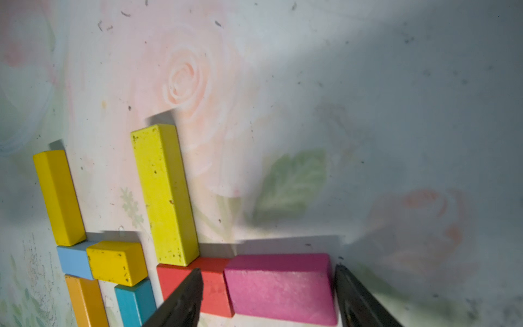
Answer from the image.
Question: Teleop here — fingers closer to the red wooden block at pixel (216, 304) or the yellow block at pixel (51, 165)?
(A) the red wooden block
(B) the yellow block
Answer: A

Question: The magenta wooden block at pixel (280, 286), left or right of the fingertips, and how much?
Answer: Right: 0.9 cm.

Question: Tool frame: the magenta wooden block at pixel (280, 286)'s up/down offset from the tool axis?
Answer: Down: 0.8 cm.

